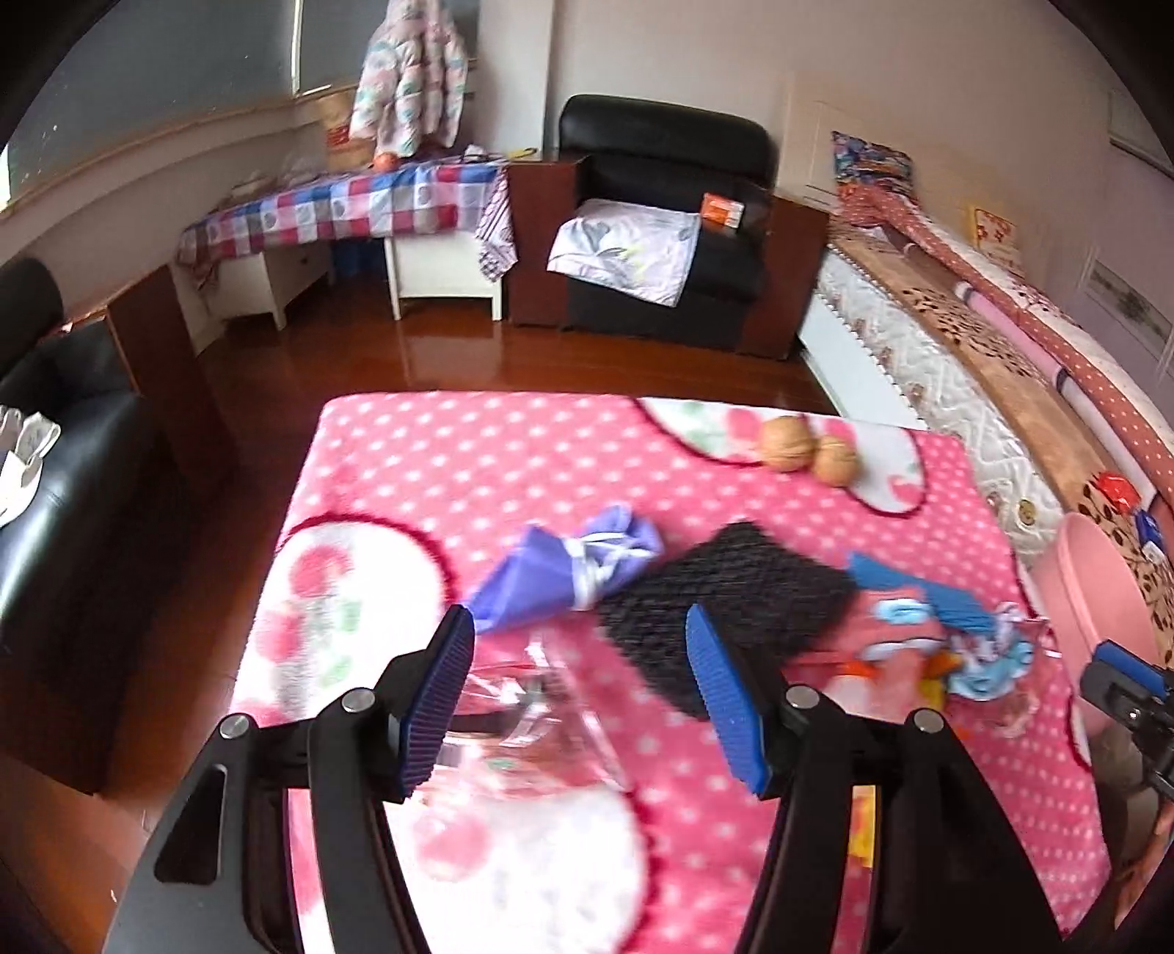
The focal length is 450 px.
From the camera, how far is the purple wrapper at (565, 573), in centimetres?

About 18.1 cm.

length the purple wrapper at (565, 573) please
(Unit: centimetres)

About 8.5 cm.

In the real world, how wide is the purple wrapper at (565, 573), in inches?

About 1.3 in.

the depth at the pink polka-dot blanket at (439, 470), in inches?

About 9.8 in.

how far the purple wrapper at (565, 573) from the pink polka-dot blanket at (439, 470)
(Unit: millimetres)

About 111 mm.

